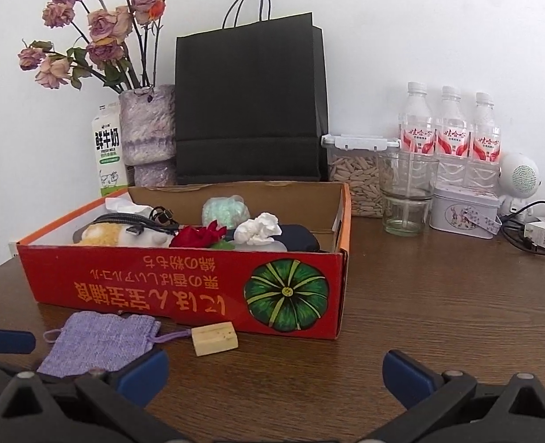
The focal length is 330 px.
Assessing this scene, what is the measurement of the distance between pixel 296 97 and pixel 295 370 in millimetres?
399

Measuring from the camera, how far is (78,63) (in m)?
0.544

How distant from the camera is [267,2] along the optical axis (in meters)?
0.542

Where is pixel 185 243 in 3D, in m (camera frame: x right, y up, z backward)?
(-0.077, -0.018, -0.285)

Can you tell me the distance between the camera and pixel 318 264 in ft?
0.688

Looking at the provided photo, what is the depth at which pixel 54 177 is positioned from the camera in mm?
843

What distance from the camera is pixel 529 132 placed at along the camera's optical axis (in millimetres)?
464

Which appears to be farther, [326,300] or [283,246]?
[283,246]

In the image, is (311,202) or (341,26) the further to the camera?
(341,26)

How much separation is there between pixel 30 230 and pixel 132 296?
103.8 centimetres

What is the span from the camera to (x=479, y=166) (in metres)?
0.477

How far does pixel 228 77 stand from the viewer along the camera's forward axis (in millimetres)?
511

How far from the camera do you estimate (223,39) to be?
49.8 cm

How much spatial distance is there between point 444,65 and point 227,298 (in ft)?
1.793

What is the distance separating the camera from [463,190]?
44.1 cm

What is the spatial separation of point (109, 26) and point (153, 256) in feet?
1.468

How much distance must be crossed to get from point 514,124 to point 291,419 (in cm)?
61.6

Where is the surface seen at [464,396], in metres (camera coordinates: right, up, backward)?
(0.050, -0.043, -0.065)

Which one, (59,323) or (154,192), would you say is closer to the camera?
(59,323)

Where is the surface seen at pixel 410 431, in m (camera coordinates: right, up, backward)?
(0.029, -0.043, -0.054)

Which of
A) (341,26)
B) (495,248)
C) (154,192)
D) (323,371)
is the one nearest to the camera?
(323,371)

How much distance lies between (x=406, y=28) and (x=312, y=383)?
0.589 metres

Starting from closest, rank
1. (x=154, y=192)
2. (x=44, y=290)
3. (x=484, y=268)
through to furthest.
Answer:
(x=44, y=290) → (x=484, y=268) → (x=154, y=192)
